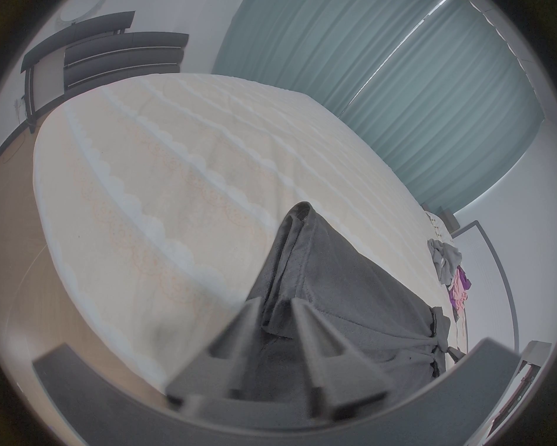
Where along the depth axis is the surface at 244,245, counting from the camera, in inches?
Close to 5 in.
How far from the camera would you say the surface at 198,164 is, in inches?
Its depth is about 6 in.
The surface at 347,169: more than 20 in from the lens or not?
no
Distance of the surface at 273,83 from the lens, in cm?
Approximately 125 cm.
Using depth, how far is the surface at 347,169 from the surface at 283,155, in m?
My estimate is 0.22 m.
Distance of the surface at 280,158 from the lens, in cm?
About 23 cm.
